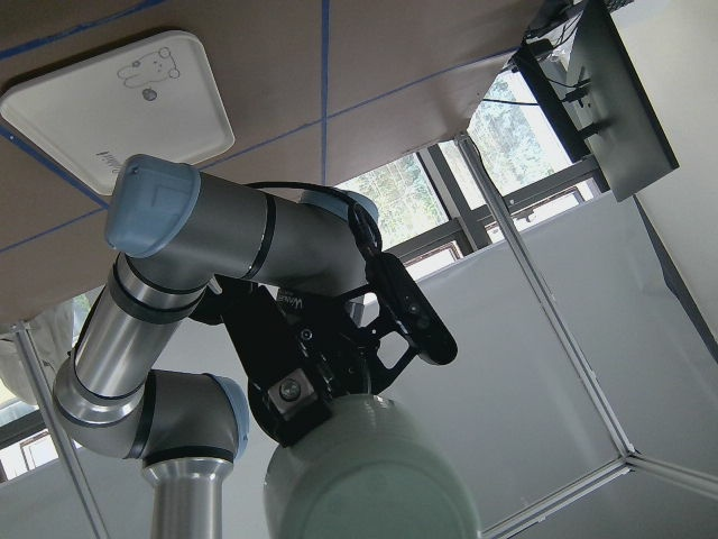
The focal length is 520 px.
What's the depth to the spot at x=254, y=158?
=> 94.3 centimetres.
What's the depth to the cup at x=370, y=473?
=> 24.6 centimetres.
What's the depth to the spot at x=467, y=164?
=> 133.7 centimetres.
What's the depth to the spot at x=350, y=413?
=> 27.8 centimetres.
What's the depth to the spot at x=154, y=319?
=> 43.3 centimetres.
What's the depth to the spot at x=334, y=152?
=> 107.9 centimetres.
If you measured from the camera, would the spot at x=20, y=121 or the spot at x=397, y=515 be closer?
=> The spot at x=397, y=515.
